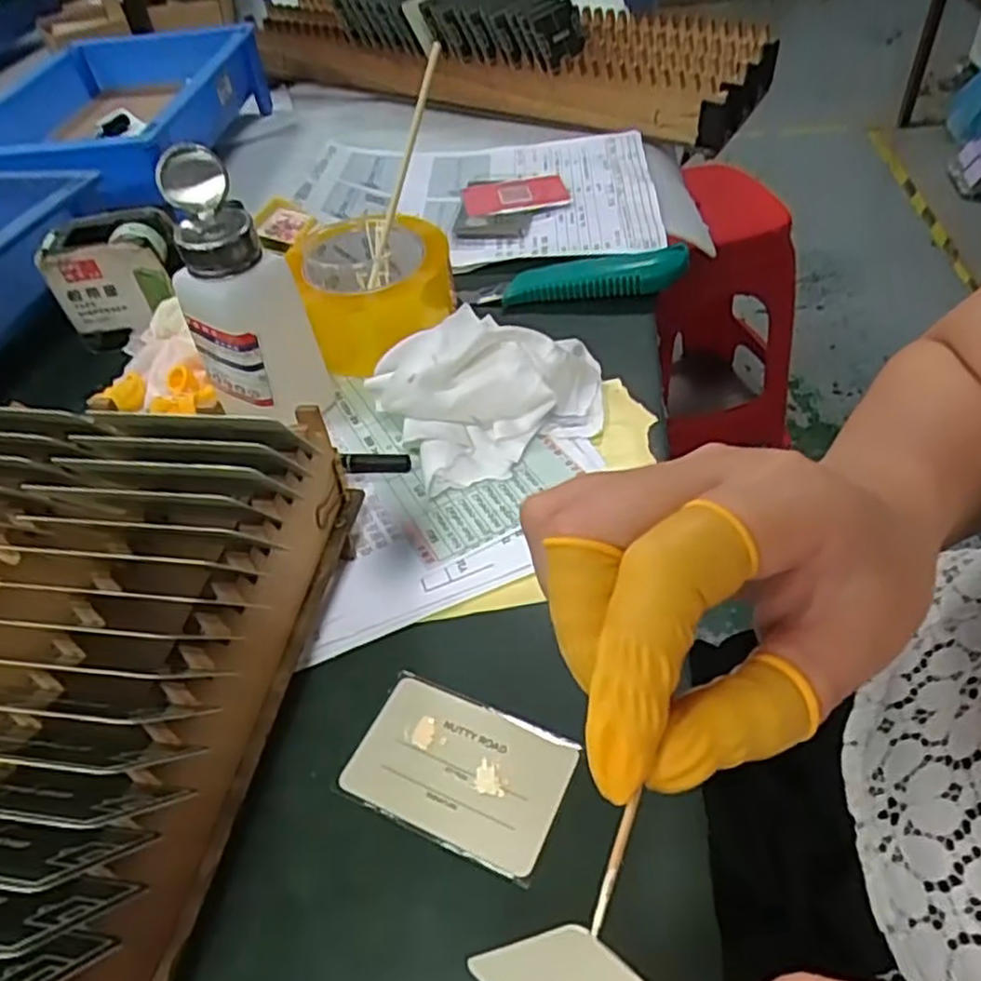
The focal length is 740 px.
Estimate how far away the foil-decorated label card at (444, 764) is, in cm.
29.8
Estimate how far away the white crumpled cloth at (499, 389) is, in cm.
41.8
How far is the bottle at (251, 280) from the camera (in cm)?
40.6
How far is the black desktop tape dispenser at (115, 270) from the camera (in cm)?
51.4
